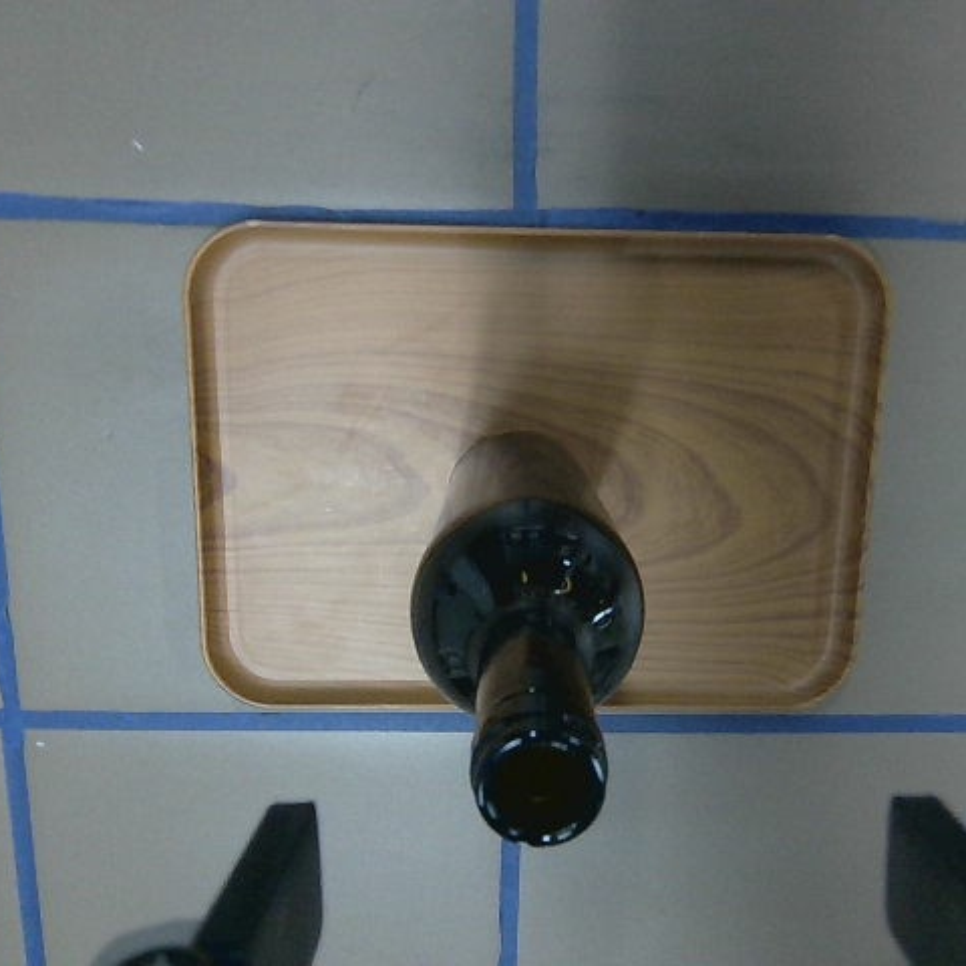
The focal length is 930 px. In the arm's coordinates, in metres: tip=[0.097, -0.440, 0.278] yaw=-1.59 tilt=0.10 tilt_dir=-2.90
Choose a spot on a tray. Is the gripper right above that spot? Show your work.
Tray: at (705, 367)
Spot straight below the gripper: (570, 677)
Gap right in the picture: about 0.078 m
Gap up in the picture: about 0.055 m
Picture right, in the arm's axes = (cos(yaw), sin(yaw)) = (cos(-1.59), sin(-1.59)) = (-0.019, -1.000)
Picture up, in the arm's axes = (-sin(yaw), cos(yaw)) = (1.000, -0.019)
Move = gap right * picture right + gap up * picture up = 0.078 * (-0.019, -1.000) + 0.055 * (1.000, -0.019) = (0.054, -0.079) m
Goal = tip + move = (0.097, -0.440) + (0.054, -0.079) = (0.151, -0.519) m
Distance to move = sqrt(0.054^2 + (-0.079)^2) = 0.096 m
Lined up (within 0.02 m)? 0.096 >= 0.02, so no
